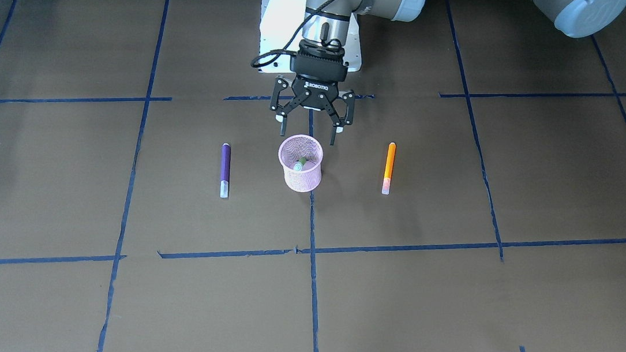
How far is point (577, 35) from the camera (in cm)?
76.4
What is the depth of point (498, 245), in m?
0.855
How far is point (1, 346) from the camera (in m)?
0.735
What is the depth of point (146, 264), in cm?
80.9
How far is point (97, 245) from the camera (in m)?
0.819
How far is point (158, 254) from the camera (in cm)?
81.5
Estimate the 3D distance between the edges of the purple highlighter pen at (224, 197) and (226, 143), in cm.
13.2
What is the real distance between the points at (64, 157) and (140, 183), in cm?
18.7
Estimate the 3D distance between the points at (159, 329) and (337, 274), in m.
0.355
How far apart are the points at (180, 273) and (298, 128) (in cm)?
41.9
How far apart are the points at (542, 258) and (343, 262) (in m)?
0.425
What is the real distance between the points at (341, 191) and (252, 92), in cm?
35.4
